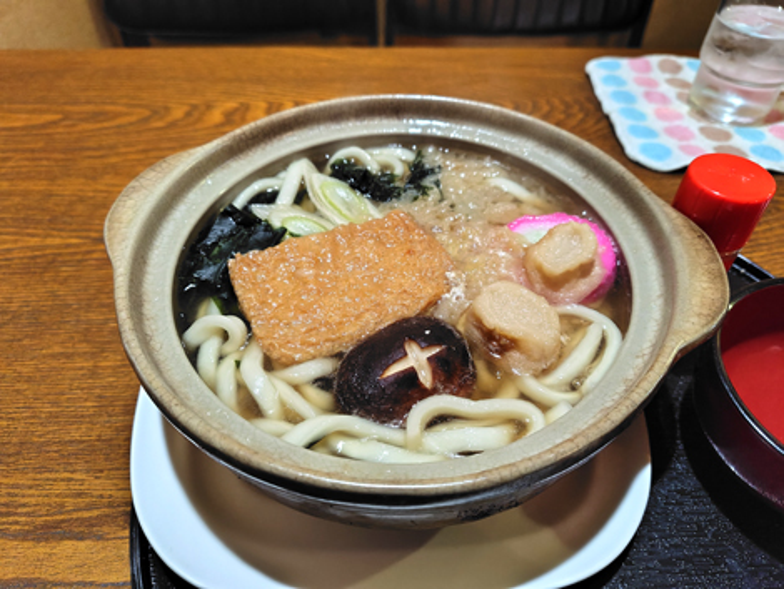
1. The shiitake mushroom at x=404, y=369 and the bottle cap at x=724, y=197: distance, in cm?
14.4
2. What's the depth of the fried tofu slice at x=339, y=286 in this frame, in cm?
27.4
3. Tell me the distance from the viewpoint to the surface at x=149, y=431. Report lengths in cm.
26.3
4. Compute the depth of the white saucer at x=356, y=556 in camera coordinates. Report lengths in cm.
23.9
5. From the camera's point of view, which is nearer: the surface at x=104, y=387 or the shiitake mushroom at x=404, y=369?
shiitake mushroom at x=404, y=369
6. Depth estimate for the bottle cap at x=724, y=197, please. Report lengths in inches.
11.0
